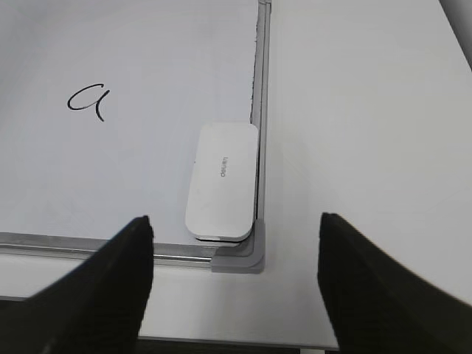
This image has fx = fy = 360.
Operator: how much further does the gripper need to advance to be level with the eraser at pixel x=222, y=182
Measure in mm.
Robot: 212 mm in the pointing direction.
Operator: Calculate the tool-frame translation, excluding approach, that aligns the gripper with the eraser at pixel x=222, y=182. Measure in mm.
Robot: It's 8 mm to the left and 88 mm down in the gripper's frame.
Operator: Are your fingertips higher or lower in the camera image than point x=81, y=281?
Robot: In the camera image, the fingertips appear higher than point x=81, y=281.
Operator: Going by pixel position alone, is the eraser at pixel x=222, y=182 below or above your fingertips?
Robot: The eraser at pixel x=222, y=182 appears above the fingertips in the camera image.
